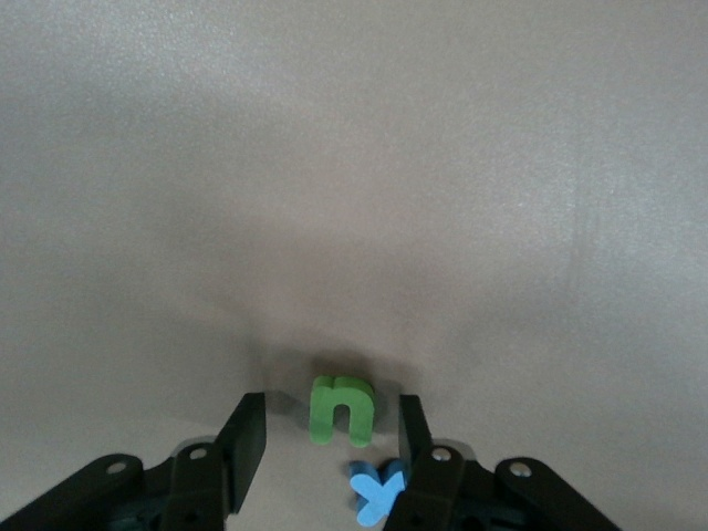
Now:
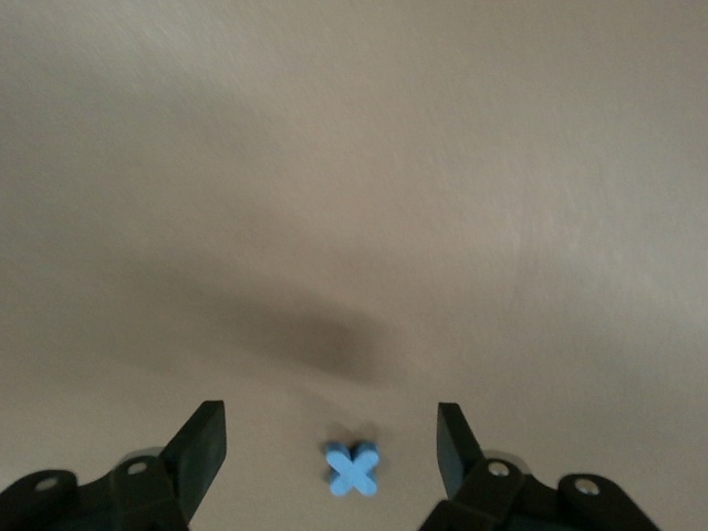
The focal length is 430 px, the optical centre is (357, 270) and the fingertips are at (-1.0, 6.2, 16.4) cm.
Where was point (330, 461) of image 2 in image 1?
[355, 486]
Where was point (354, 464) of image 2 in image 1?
[384, 487]
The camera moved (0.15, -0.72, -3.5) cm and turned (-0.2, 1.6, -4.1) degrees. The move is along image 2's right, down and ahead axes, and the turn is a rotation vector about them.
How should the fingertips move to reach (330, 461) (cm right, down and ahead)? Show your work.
Same point in image 1: (355, 486)
Lens distortion: small
Without the rotation = (355, 486) rotated by (0.2, -1.6, 4.1) degrees = (328, 483)
Disparity in y = 483 - 461 = 22 px
Pixels from centre = 483 - 270 = 213 px
Depth = (focal length × move down - pixels from centre × move ahead) / disparity = (430 × (-0.72) - 213 × (-3.5)) / 22 = (-309.6 - (-745.5)) / 22 = 435.9 / 22 = 19.8 cm
Right of the camera = (x - centre x) × depth / focal length = (330 - 357) × 19.8 / 430 = -1.2 cm
Down from the camera = (y - centre y) × depth / focal length = (461 - 270) × 19.8 / 430 = 8.8 cm
Offset = (right, down, depth) - fingertips = (-1.2, 8.8, 19.8) - (-1.0, 6.2, 16.4) = (-0.2, 2.6, 3.4) cm
Would closing now pinch that exact spot? no
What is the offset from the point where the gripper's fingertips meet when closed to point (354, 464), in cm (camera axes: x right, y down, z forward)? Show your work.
Same point in image 1: (384, 487)
Lens distortion: small
Without the rotation = (384, 487) rotated by (0.2, -1.6, 4.1) degrees = (356, 486)
Disparity in y = 486 - 464 = 22 px
Pixels from centre = 486 - 270 = 216 px
Depth = (focal length × move down - pixels from centre × move ahead) / disparity = (430 × (-0.72) - 216 × (-3.5)) / 22 = (-309.6 - (-756)) / 22 = 446.4 / 22 = 20.3 cm
Right of the camera = (x - centre x) × depth / focal length = (354 - 357) × 20.3 / 430 = -0.1 cm
Down from the camera = (y - centre y) × depth / focal length = (464 - 270) × 20.3 / 430 = 9.2 cm
Offset = (right, down, depth) - fingertips = (-0.1, 9.2, 20.3) - (-1.0, 6.2, 16.4) = (0.9, 3.0, 3.9) cm
Would closing now pinch that exact spot? no
